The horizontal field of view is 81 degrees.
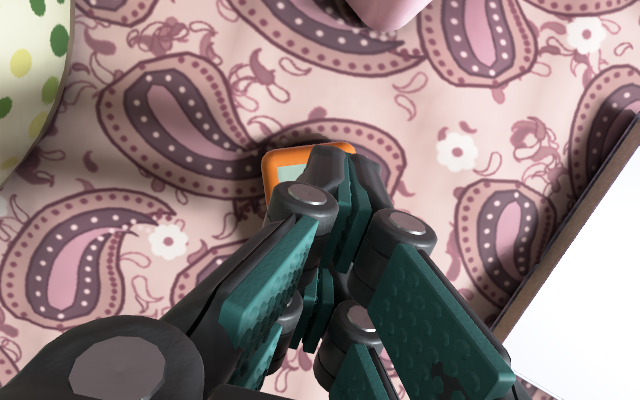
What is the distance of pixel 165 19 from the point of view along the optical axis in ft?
0.574

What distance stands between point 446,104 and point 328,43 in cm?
6.5

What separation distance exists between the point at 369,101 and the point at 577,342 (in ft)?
0.538

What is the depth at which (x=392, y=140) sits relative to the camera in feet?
0.632

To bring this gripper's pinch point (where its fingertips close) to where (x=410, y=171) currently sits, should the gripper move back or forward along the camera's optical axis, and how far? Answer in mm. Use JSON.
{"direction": "forward", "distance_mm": 66}

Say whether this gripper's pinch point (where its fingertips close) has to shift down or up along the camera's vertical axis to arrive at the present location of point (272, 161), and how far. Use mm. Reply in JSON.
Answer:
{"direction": "up", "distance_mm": 28}

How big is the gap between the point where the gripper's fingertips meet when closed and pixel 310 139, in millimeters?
72

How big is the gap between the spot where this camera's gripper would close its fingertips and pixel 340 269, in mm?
31

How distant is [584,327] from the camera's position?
0.636 feet

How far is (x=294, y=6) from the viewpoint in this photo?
0.179m

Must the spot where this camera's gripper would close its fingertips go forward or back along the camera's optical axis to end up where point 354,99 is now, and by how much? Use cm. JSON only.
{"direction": "forward", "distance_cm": 5.9}

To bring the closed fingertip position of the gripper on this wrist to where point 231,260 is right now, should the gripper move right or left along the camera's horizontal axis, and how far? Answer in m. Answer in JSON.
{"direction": "left", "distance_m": 0.017}

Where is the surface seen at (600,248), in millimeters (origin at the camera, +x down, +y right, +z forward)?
(24, 141, 189)

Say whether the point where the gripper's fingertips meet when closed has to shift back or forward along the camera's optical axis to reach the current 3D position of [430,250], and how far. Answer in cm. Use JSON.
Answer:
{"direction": "back", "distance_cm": 4.3}

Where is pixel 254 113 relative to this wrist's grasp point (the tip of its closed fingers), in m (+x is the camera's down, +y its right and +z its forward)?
(-0.053, -0.033, 0.053)

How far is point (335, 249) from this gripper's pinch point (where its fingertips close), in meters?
0.030

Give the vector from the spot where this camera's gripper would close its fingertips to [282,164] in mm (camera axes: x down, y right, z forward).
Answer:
(-27, -19, 40)

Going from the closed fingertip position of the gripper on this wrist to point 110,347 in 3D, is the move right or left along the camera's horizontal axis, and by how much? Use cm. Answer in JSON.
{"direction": "left", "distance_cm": 2.3}

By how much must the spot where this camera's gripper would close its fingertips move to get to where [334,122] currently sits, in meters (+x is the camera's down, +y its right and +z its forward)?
(-0.050, 0.005, 0.059)
